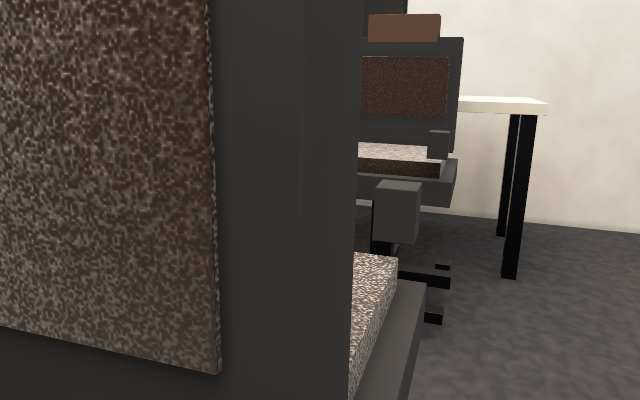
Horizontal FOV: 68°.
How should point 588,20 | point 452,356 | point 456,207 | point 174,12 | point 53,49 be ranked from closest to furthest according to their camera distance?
point 174,12 → point 53,49 → point 452,356 → point 588,20 → point 456,207

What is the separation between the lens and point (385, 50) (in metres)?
1.80

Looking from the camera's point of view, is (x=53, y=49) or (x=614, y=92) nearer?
(x=53, y=49)

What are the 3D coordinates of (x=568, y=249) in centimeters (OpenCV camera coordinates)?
(126.1, 25.1, 241.8)

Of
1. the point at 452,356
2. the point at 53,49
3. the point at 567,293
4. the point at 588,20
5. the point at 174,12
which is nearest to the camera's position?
the point at 174,12

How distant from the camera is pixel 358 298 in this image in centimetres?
55.5

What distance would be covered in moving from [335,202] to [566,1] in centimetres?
285.1

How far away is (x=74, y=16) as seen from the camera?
0.20 meters

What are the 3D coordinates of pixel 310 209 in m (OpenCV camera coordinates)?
(-0.004, 0.004, 0.208)

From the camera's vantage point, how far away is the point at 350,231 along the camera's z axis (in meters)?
0.29

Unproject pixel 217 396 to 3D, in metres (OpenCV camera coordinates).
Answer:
(-0.050, 0.097, 0.235)

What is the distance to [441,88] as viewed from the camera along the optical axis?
69.52 inches

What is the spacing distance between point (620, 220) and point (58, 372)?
306.8 cm

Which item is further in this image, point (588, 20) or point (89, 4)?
point (588, 20)

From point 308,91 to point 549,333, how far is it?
5.536ft

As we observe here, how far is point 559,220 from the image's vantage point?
2.81 metres

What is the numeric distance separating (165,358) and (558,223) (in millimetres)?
2979

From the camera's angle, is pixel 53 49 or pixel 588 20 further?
pixel 588 20

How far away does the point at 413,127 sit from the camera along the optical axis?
183.4 centimetres

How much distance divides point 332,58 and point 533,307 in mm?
1821

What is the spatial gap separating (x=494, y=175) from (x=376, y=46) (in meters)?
1.41

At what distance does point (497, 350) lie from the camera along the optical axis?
4.910ft

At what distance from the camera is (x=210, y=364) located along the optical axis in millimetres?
225
